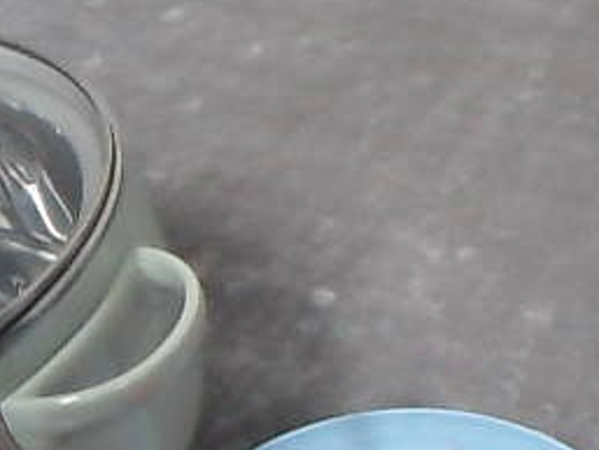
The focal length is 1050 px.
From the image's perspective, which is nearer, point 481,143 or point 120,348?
point 120,348

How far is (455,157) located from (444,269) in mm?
89

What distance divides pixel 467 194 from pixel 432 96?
0.311 ft

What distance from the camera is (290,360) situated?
46.3 centimetres

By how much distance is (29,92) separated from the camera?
1.380 ft

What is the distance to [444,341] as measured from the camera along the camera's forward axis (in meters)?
0.46

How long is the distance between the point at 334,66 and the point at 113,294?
347 mm

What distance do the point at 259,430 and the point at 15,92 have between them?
163 mm

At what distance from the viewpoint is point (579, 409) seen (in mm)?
416

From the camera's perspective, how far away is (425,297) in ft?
1.58

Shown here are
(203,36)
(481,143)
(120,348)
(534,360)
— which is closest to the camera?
(120,348)

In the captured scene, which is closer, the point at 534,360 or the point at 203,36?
the point at 534,360

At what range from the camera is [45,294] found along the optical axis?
0.32m

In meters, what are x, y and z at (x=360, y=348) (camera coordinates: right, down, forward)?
(0.027, 0.055, 0.463)

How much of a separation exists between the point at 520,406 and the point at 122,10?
0.44 metres

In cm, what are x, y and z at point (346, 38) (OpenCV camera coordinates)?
(3.0, -11.8, 67.5)

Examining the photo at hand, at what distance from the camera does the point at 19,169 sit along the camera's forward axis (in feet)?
1.44

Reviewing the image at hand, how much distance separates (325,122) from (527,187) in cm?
13.1

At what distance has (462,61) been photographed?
0.64 metres

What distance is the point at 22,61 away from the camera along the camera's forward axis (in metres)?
0.42

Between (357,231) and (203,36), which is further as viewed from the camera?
(203,36)

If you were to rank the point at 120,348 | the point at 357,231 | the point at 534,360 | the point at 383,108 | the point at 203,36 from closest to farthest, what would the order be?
the point at 120,348, the point at 534,360, the point at 357,231, the point at 383,108, the point at 203,36

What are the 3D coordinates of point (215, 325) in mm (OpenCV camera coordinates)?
(-38, 46, 487)
